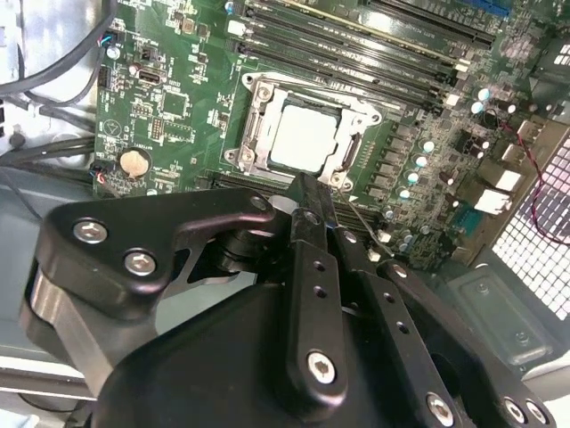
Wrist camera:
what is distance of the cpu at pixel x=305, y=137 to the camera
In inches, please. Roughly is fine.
10in
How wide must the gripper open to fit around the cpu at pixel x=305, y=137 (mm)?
44mm
